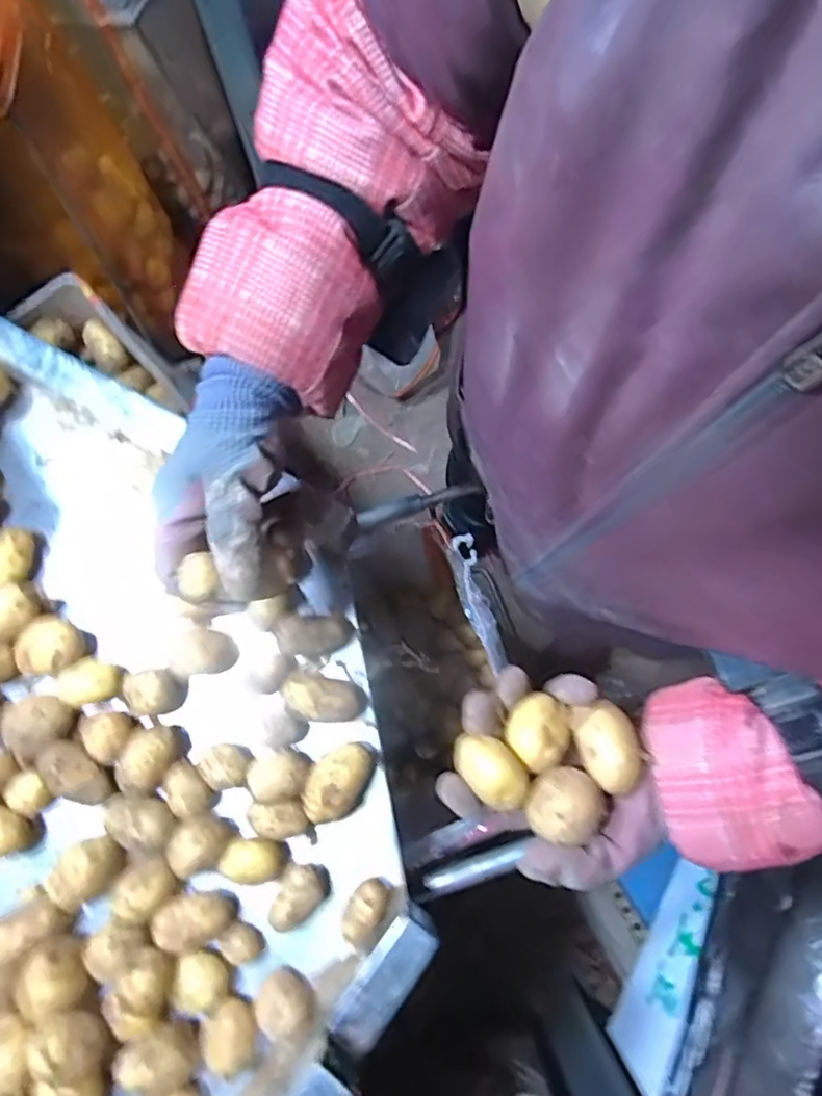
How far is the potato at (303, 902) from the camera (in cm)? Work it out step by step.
Endpoints: (321, 865), (272, 927)
True span: about 5.2 cm
Span in pixels = sqrt((321 - 272)^2 + (927 - 865)^2) = 79 px
Focal length: about 630 px
Depth = focal length * true span / span in pixels = 630 * 5.2 / 79 = 41.5 cm
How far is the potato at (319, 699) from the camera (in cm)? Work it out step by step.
Endpoints: (282, 686), (365, 710)
True span: about 6.0 cm
Span in pixels = sqrt((365 - 282)^2 + (710 - 686)^2) = 86 px
Depth = focal length * true span / span in pixels = 630 * 6.0 / 86 = 44.0 cm
